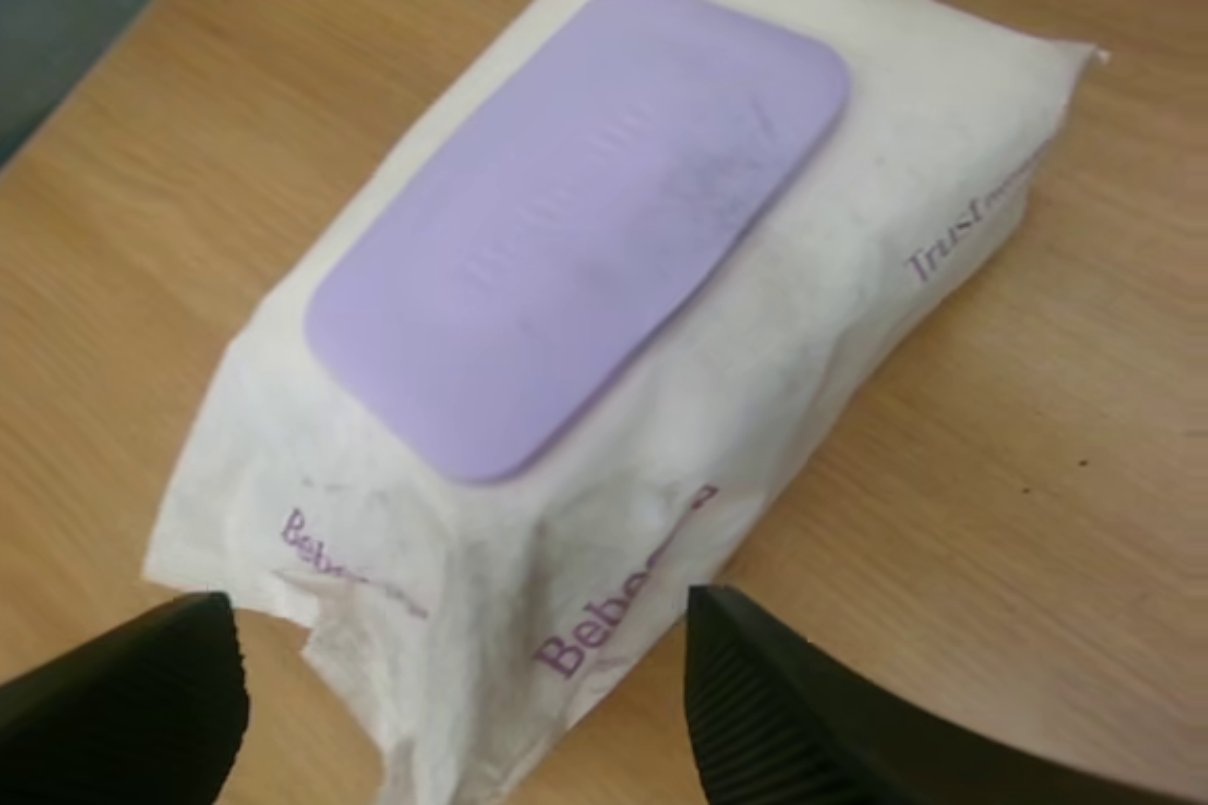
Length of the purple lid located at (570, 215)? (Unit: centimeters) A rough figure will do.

Around 11 cm, longest side.

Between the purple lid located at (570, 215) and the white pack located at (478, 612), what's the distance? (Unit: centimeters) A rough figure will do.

It comes to 8 cm.

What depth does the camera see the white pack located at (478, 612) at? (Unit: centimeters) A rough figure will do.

Around 15 cm.

